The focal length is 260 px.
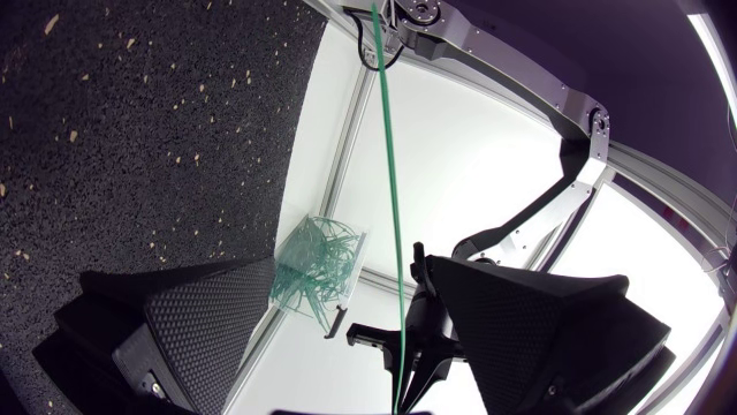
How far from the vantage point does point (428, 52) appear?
0.274 m

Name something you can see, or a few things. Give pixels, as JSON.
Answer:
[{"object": "cable tie", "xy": [392, 173]}]

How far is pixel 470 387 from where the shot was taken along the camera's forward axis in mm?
571

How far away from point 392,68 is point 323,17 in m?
0.411

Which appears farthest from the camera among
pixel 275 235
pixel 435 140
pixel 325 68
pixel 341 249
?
pixel 435 140

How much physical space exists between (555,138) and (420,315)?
68.8cm

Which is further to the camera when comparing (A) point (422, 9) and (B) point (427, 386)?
(A) point (422, 9)

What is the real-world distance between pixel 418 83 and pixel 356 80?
0.169 meters

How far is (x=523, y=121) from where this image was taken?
61.6 centimetres

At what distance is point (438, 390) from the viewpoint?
0.559 meters

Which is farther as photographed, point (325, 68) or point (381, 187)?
point (381, 187)

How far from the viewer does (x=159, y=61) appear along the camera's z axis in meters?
0.109

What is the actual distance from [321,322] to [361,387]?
238mm

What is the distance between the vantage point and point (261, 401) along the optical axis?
0.429 meters

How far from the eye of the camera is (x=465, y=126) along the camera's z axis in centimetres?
66.6

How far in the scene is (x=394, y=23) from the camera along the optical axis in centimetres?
28.0

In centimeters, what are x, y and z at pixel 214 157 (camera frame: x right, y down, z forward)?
(-12.8, -3.3, 20.8)

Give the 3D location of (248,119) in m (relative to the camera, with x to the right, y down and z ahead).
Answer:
(-0.110, -0.075, 0.239)
